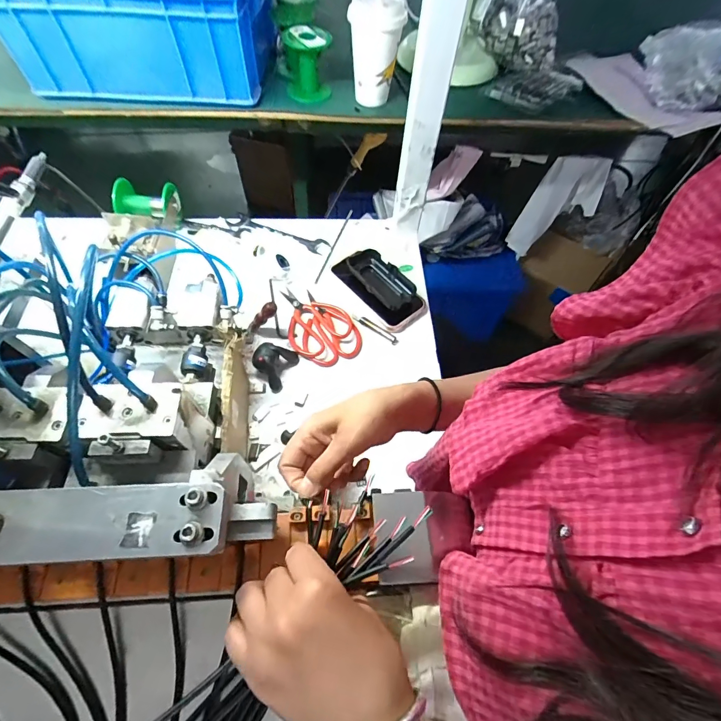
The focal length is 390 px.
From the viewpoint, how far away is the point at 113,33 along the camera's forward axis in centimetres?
48.5

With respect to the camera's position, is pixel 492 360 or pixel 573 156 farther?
pixel 492 360

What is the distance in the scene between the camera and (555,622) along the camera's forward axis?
0.636ft

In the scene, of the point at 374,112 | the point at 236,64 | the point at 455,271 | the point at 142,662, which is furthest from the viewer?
the point at 455,271

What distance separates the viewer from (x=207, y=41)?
1.601 feet

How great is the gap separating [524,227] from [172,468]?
3.163 feet

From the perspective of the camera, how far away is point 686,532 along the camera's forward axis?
17.2cm

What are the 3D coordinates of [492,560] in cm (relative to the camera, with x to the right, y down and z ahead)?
(8.9, 13.4, 25.9)

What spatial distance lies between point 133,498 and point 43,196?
129.1 cm

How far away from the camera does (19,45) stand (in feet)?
1.622

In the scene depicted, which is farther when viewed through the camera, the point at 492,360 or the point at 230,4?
the point at 492,360

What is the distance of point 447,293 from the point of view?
1.085 metres

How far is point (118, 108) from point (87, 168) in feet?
3.901

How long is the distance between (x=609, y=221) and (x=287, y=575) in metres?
1.212

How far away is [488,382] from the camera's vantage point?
31.8 centimetres

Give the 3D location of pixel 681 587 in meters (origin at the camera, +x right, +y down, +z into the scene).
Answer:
(0.142, 0.100, 0.170)

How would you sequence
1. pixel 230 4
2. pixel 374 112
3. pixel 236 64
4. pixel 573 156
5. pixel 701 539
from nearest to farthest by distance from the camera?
1. pixel 701 539
2. pixel 230 4
3. pixel 236 64
4. pixel 374 112
5. pixel 573 156

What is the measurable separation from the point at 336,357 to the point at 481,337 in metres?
0.827

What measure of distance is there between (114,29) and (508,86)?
55.2cm

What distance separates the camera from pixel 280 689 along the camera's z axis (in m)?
0.196

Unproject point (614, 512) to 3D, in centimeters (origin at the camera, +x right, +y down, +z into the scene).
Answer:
(13.7, 8.2, 20.8)

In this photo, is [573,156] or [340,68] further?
[573,156]

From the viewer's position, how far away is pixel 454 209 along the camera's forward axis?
89.0 centimetres
